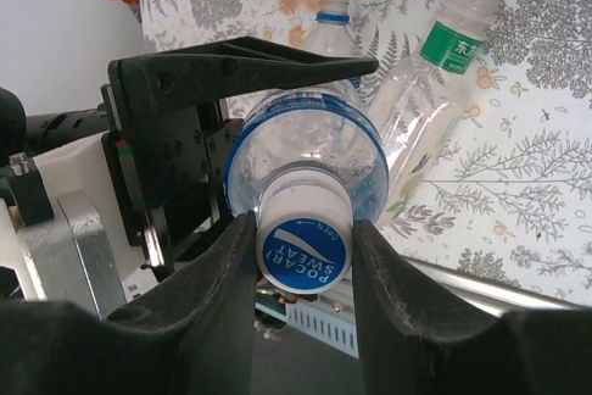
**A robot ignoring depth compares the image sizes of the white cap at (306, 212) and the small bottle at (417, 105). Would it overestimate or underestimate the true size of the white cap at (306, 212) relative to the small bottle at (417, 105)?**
overestimate

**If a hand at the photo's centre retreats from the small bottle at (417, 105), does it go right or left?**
left

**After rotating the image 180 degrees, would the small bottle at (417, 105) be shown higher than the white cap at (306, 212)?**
no

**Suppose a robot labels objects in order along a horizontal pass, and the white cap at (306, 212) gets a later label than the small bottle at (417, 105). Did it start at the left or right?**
right

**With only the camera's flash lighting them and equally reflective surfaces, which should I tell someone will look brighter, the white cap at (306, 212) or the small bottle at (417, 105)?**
the white cap

